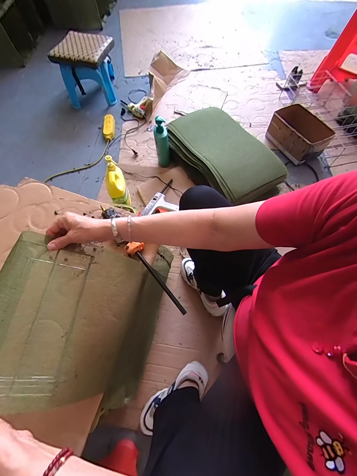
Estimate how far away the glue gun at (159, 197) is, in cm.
99.8
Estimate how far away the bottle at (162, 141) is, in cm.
102.5
